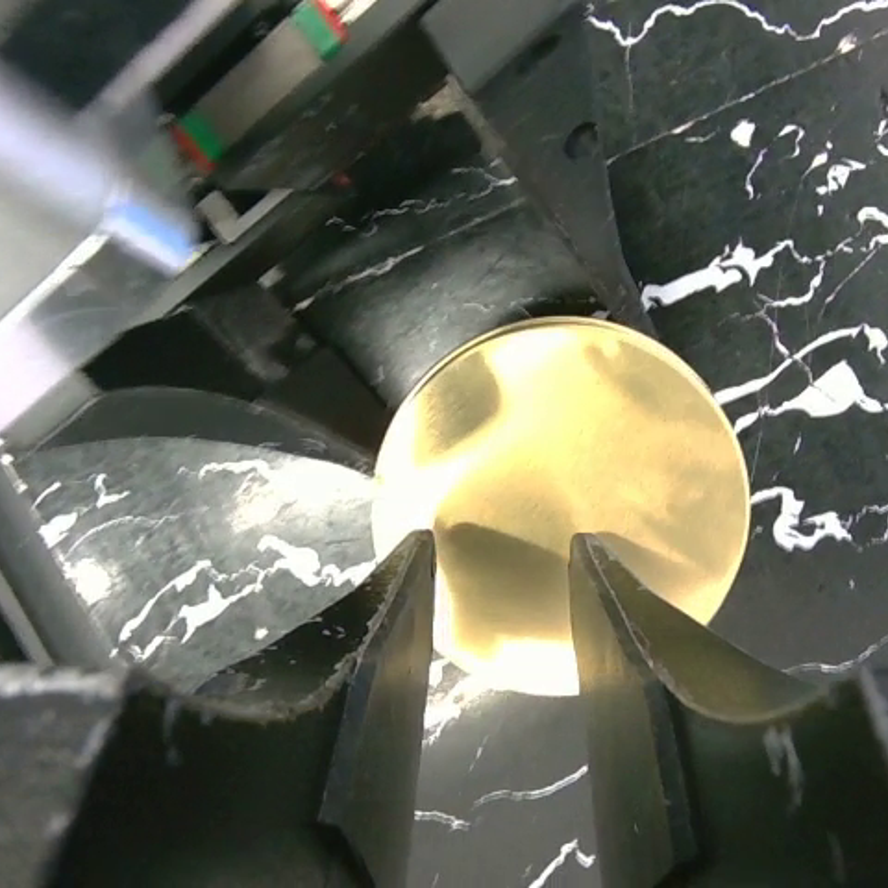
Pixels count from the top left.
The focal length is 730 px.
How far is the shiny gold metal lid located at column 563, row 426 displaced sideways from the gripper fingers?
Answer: About 1.3 cm right, I think.
